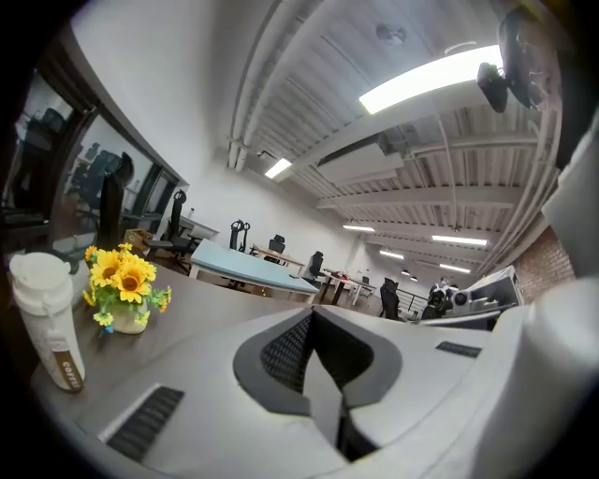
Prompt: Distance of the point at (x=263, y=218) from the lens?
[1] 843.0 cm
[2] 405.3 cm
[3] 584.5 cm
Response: 2

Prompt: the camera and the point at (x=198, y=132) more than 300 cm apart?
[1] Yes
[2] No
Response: 2

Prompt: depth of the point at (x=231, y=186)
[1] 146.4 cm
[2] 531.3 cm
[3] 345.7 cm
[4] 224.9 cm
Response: 3

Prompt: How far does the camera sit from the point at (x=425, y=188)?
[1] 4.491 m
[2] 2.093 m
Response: 2

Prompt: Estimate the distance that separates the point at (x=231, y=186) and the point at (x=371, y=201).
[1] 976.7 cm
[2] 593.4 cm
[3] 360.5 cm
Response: 3

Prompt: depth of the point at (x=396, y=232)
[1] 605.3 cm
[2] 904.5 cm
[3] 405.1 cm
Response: 3

